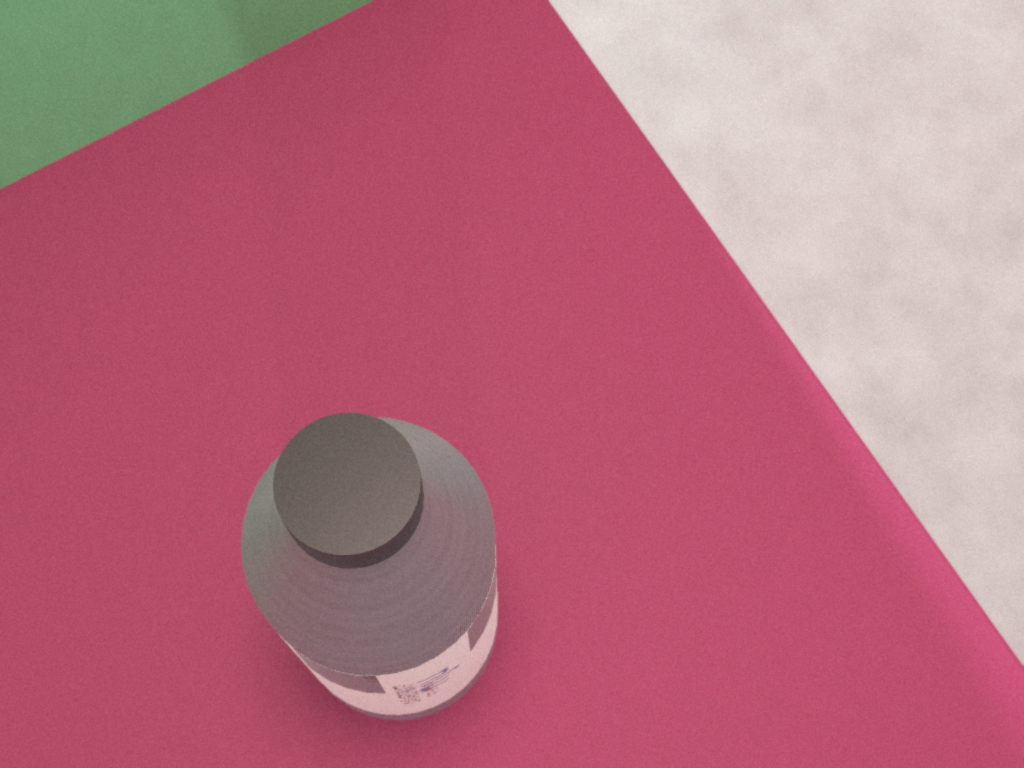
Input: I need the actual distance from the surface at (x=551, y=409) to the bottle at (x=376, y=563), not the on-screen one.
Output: 18 cm
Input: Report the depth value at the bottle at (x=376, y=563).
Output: 30 cm
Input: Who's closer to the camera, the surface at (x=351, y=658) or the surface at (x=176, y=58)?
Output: The surface at (x=351, y=658)
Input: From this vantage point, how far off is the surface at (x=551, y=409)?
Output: 47 cm
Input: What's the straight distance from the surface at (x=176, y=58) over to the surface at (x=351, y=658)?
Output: 24 cm
